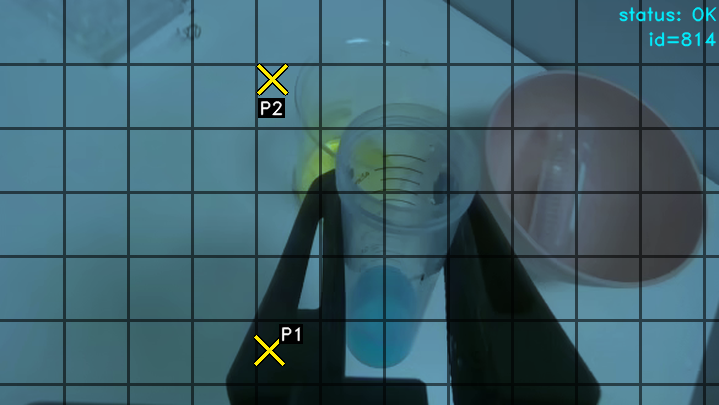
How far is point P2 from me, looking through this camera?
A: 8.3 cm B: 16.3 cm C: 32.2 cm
C: 32.2 cm
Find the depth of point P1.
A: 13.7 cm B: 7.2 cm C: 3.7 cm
B: 7.2 cm
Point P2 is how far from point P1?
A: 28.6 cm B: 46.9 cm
A: 28.6 cm
